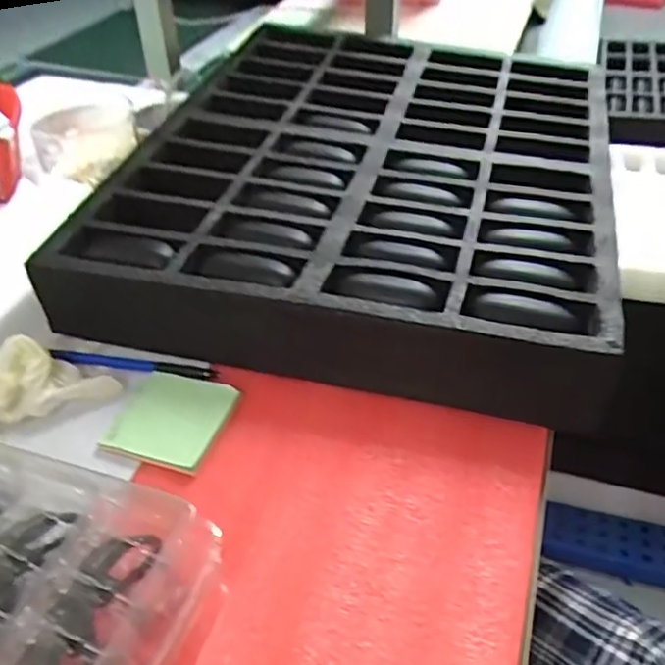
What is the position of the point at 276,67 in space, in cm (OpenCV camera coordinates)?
(-7.4, -34.6, 86.1)

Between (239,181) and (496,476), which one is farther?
(239,181)

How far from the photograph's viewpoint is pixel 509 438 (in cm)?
46.3

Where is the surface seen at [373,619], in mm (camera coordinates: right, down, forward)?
(23, 160, 368)

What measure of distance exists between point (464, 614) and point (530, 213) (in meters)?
0.35

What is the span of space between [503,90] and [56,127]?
0.54 meters

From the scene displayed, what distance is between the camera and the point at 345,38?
0.91 metres

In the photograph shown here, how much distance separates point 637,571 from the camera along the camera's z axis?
1160 mm

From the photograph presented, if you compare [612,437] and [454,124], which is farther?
[612,437]

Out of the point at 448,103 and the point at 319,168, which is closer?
the point at 319,168

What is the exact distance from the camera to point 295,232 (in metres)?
0.55

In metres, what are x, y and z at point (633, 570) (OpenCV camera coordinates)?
(0.530, 0.419, 1.162)

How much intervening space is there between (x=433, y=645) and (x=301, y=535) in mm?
102

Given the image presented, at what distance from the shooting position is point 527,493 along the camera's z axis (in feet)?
1.40

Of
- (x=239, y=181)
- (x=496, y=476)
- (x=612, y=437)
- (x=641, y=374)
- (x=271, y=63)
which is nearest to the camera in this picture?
(x=496, y=476)

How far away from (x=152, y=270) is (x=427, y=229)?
0.23 meters

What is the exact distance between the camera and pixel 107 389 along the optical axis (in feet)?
1.63

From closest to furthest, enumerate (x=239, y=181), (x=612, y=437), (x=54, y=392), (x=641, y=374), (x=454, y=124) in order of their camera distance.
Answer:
1. (x=54, y=392)
2. (x=239, y=181)
3. (x=454, y=124)
4. (x=641, y=374)
5. (x=612, y=437)

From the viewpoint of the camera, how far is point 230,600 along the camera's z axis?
0.38m

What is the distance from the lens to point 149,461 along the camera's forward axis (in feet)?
1.49

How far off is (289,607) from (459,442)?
0.16 meters

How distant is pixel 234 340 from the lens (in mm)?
509
